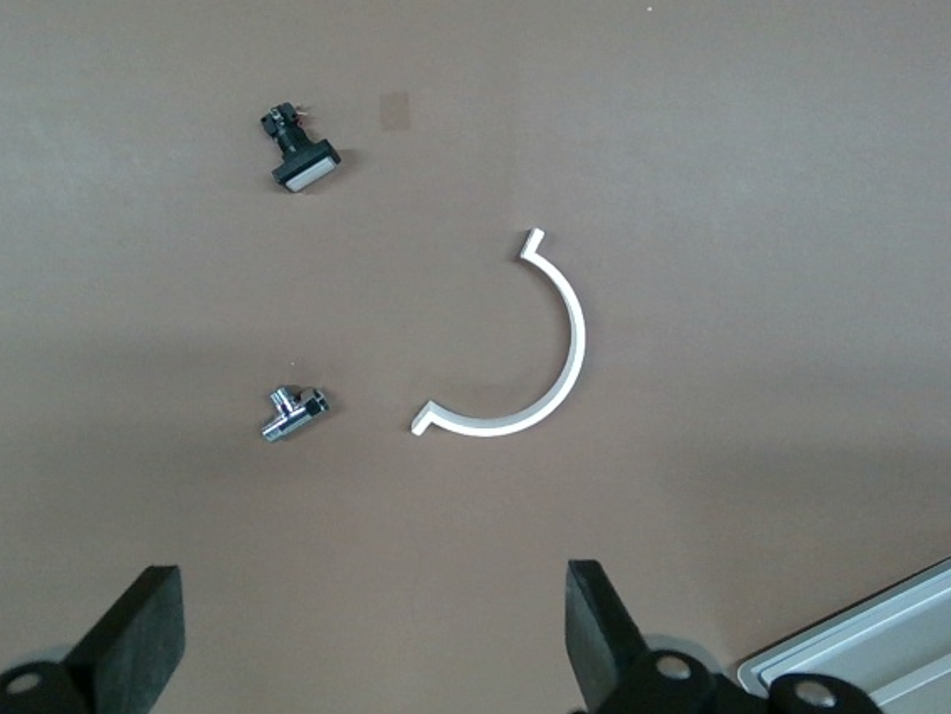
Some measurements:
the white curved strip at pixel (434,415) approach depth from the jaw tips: 369 millimetres
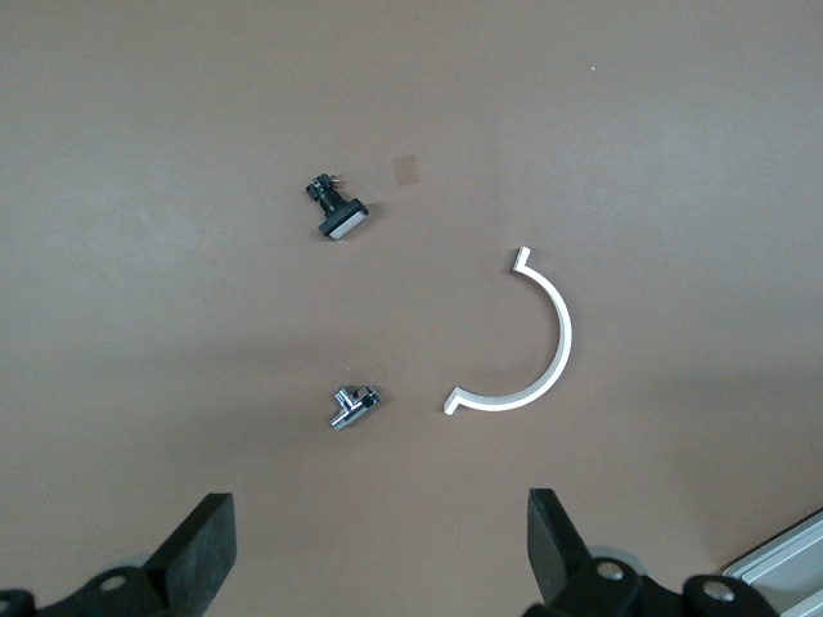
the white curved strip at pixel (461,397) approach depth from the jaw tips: 364 millimetres
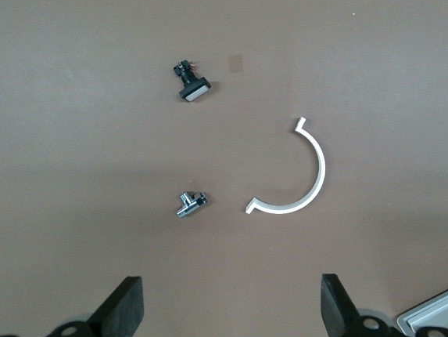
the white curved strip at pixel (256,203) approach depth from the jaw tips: 373 millimetres
